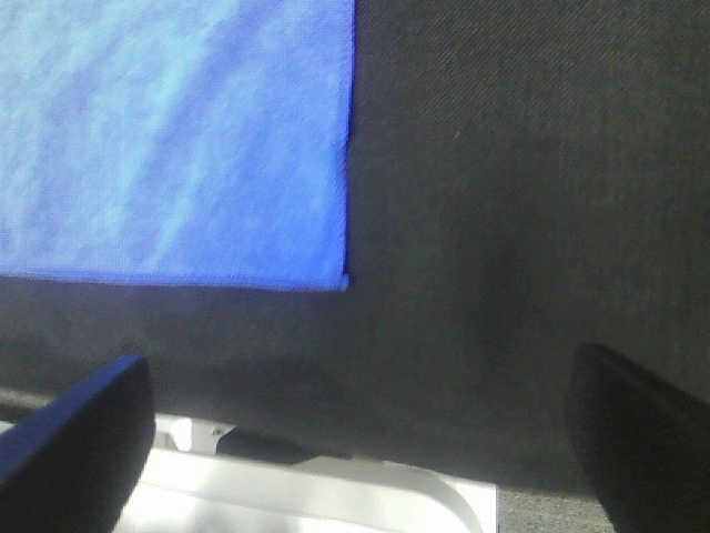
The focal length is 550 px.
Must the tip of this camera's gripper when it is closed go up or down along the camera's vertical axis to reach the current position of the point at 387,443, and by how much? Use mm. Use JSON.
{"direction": "down", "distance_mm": 67}

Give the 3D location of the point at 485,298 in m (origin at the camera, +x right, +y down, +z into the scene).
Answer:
(0.061, 0.024, 0.261)

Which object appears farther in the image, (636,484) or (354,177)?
(354,177)

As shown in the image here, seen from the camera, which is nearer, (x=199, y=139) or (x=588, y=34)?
(x=588, y=34)

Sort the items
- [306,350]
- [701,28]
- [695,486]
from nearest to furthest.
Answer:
1. [695,486]
2. [701,28]
3. [306,350]

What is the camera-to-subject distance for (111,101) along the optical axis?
31.8cm

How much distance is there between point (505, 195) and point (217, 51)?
168 millimetres

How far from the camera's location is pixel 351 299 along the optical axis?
0.280 metres

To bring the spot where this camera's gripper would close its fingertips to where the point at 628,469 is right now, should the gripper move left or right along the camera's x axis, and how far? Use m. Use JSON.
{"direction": "right", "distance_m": 0.048}

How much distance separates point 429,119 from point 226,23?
121 millimetres

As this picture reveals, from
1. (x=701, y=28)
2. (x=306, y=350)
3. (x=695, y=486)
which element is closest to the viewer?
(x=695, y=486)

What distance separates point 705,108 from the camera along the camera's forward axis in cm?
23.2

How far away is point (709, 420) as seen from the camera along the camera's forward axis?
8.8 centimetres

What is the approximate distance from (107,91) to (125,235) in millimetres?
83

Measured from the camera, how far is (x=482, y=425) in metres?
0.264

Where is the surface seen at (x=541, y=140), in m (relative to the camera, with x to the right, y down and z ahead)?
(0.084, -0.048, 0.251)

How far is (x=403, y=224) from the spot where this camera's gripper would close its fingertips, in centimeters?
15.8

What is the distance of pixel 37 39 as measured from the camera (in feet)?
1.089

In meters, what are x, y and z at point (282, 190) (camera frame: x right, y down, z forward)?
(-0.038, -0.030, 0.289)

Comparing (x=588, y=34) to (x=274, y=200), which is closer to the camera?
(x=588, y=34)

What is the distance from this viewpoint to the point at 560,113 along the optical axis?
0.248 metres

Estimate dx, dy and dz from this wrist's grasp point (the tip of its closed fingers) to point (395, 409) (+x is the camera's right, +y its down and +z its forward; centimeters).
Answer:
(2.0, 4.9, 15.6)

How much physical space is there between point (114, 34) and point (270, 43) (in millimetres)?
97

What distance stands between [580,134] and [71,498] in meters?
0.231

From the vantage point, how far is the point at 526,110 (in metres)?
0.253

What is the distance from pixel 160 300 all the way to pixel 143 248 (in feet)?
0.102

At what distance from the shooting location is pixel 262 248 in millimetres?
293
